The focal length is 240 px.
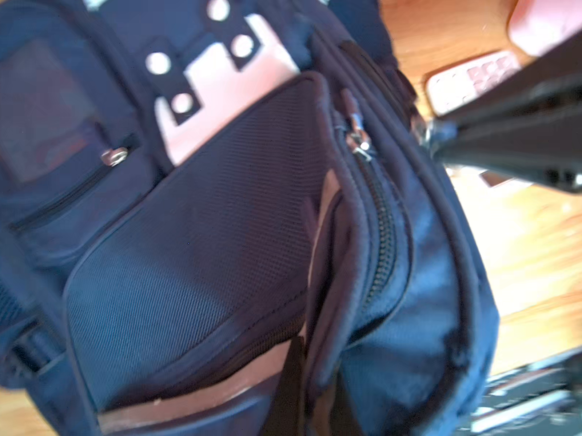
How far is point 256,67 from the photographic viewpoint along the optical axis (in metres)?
0.167

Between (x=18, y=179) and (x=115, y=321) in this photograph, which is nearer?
(x=115, y=321)

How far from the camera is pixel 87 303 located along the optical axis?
19.9cm

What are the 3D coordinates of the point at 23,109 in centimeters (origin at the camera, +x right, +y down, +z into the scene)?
(-21.5, -8.2, 21.1)

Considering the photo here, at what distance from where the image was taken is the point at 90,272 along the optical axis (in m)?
0.199

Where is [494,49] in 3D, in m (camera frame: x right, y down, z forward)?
(0.254, -0.196, 0.280)

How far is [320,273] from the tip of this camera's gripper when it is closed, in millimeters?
28

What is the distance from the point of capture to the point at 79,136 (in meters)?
0.210

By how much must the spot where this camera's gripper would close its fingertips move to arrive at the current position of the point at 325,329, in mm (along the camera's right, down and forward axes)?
(6, -12, -10)

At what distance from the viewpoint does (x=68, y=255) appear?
0.207 meters

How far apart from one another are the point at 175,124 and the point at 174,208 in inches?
2.27

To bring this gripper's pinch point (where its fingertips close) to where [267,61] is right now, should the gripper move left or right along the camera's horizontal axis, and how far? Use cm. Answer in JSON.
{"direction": "left", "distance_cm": 2.2}

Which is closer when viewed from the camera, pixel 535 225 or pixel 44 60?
pixel 44 60

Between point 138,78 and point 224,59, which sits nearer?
point 224,59

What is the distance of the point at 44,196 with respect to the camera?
0.688 ft

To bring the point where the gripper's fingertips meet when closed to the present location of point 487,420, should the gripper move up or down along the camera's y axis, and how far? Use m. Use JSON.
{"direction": "down", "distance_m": 0.200}

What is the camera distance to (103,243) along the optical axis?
0.198 metres

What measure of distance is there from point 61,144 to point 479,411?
529 millimetres

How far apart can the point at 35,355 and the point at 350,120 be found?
0.323m

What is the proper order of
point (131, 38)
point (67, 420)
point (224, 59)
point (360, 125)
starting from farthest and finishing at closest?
point (67, 420), point (131, 38), point (224, 59), point (360, 125)

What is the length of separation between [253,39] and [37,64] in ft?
0.617

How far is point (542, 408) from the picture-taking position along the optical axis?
0.316 m

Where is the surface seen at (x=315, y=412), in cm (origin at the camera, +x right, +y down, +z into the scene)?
(0.7, 4.8, 6.6)

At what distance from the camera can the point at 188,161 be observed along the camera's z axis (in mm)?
178

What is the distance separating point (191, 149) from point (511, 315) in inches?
16.32

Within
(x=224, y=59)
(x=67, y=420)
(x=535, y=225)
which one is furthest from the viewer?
(x=535, y=225)

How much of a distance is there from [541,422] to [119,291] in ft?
1.731
